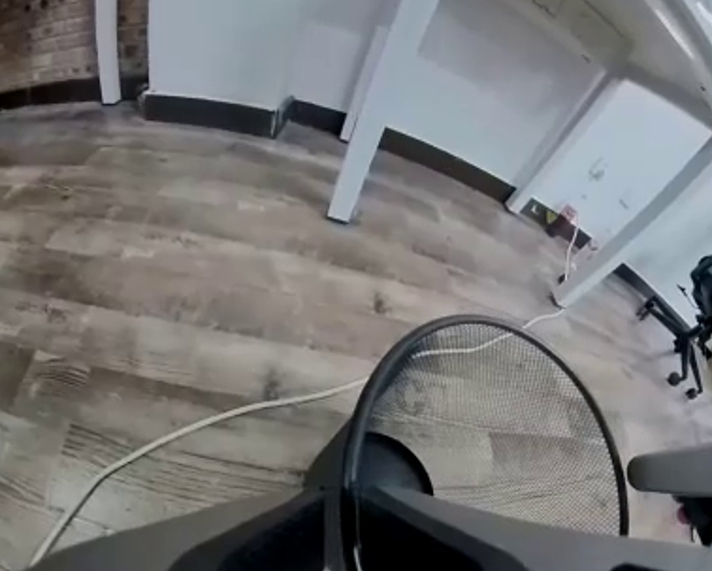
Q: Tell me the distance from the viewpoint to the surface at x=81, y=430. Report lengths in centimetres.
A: Somewhere near 23.7 cm.
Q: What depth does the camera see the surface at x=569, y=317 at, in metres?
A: I'd estimate 0.831 m.
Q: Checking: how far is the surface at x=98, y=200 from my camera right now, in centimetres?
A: 49.9 cm or so.
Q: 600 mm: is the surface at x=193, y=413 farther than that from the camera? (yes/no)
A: no
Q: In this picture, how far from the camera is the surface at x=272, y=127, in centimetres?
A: Depth: 84.1 cm.
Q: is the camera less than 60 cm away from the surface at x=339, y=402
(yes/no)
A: yes
